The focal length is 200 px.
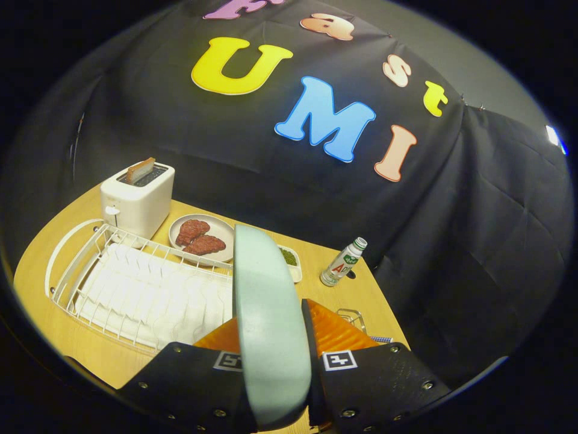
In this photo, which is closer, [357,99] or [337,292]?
[337,292]

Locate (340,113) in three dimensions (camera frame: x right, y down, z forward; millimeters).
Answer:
(195, -458, 640)

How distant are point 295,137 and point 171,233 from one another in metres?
0.547

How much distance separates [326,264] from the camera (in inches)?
25.52

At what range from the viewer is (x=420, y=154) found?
78.4 centimetres

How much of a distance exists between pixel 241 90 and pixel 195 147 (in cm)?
28.3

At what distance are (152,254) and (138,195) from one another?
15.7cm

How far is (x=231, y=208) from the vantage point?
0.762 m

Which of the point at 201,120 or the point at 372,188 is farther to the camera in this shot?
the point at 372,188

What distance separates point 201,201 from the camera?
71.4 centimetres

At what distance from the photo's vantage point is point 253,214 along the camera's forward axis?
795 millimetres

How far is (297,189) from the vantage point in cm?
77.9

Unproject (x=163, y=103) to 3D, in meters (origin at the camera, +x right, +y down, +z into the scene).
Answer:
(-0.432, -0.457, 0.464)

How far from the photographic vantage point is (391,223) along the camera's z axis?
95.5 cm

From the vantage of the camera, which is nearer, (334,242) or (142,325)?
(142,325)

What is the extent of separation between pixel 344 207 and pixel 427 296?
0.622 meters

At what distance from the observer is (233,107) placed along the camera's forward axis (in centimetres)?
55.7

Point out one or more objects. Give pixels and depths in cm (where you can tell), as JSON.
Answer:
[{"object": "plate", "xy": [269, 325]}, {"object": "dish rack", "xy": [139, 289], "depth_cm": 28.1}]
